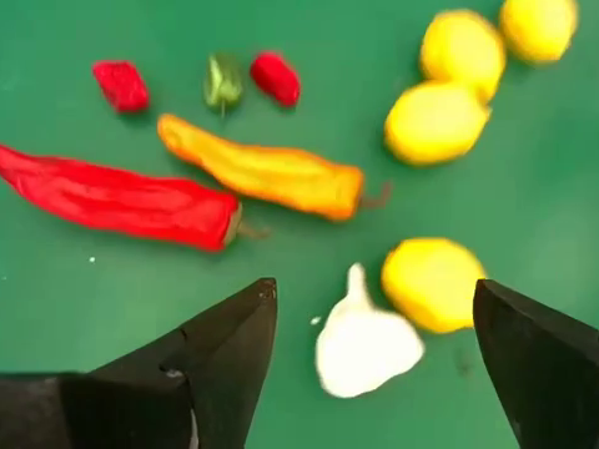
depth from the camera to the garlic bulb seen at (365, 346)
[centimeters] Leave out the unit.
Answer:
21.0
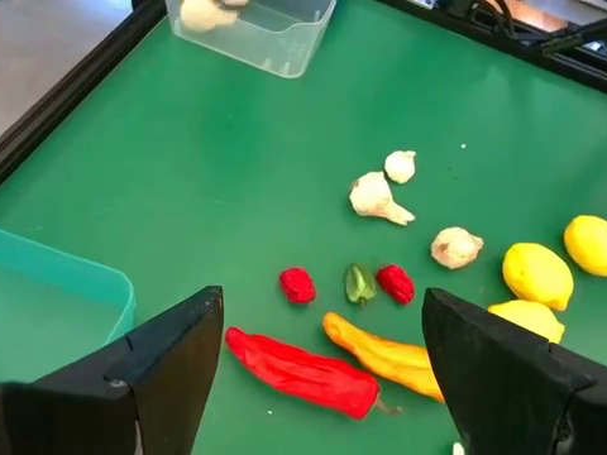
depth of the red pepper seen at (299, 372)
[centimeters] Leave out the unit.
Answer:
30.5
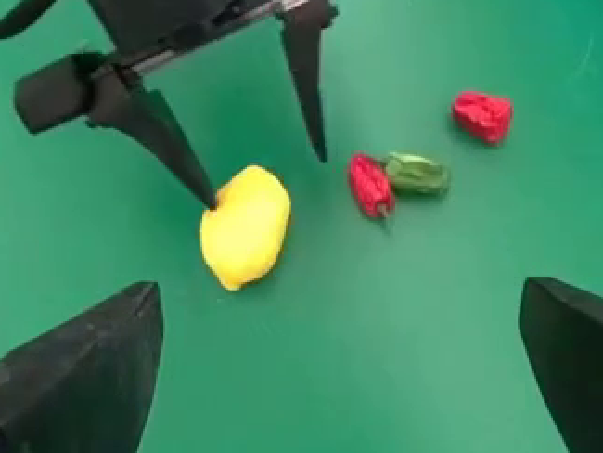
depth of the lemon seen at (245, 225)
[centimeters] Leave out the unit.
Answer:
33.9
